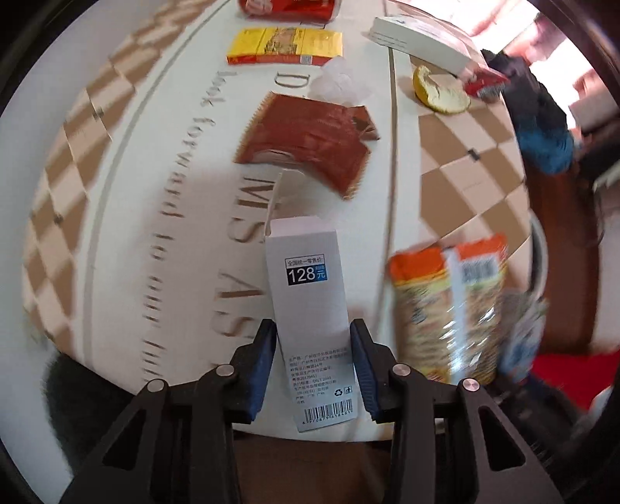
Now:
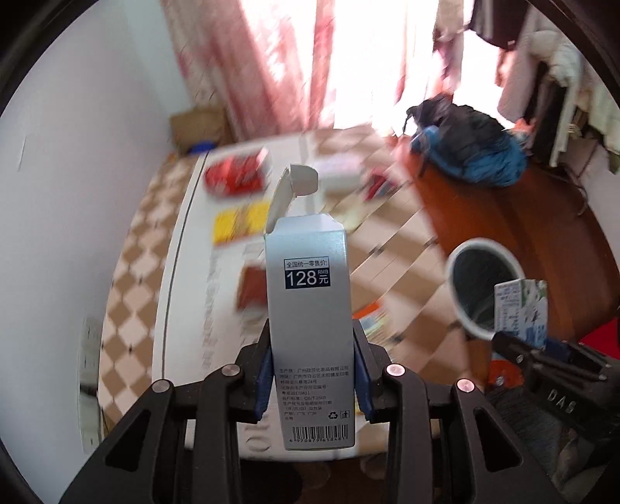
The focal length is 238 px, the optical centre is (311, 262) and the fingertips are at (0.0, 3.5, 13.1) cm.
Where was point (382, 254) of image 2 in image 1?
[478, 163]
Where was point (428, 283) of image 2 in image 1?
[517, 229]
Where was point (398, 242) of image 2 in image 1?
[495, 160]
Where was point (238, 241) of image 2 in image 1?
[268, 62]
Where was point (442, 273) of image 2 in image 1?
[528, 227]
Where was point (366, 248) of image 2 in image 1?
[463, 143]
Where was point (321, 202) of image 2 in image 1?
[407, 62]
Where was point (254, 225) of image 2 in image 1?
[301, 49]
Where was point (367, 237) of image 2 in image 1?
[463, 133]
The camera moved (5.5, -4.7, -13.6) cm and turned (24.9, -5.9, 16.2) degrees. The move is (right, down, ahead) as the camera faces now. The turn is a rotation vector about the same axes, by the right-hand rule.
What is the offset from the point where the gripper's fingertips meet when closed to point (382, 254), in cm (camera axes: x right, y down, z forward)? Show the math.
Match in image 1: (478, 163)
Lens distortion: too large to triangulate
Estimated depth ~ 31.2 cm
Right of the camera ~ 9.7 cm
Down from the camera ~ -1.1 cm
Offset = (right, down, depth) - fingertips = (9.7, -1.1, 31.2) - (0.0, 3.5, 13.1) = (9.7, -4.6, 18.1) cm
Would closing now pinch that exact spot? no
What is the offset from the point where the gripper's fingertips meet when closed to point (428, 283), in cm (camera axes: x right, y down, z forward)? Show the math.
Match in image 1: (517, 229)
Lens distortion: too large to triangulate
Estimated depth ~ 28.5 cm
Right of the camera ~ 15.4 cm
Down from the camera ~ 2.7 cm
Offset = (right, down, depth) - fingertips = (15.4, 2.7, 28.5) - (0.0, 3.5, 13.1) = (15.4, -0.8, 15.4) cm
Would closing now pinch that exact spot? no
